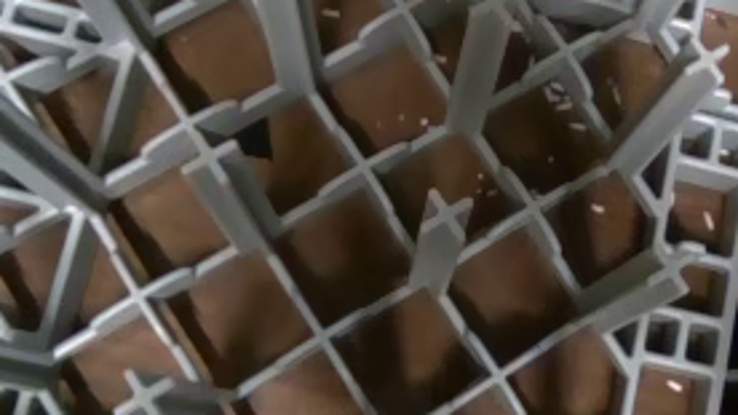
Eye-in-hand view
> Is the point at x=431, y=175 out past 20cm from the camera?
Yes
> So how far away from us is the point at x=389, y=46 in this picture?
29.4cm.
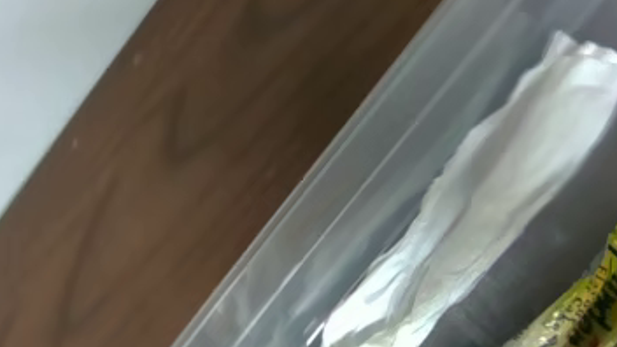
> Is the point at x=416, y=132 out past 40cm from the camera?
No
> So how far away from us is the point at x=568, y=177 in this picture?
24.0cm.
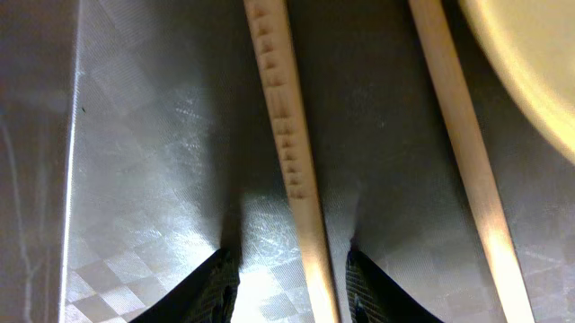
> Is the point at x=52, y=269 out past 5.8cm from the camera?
Yes
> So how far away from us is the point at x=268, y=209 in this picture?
8.5cm.
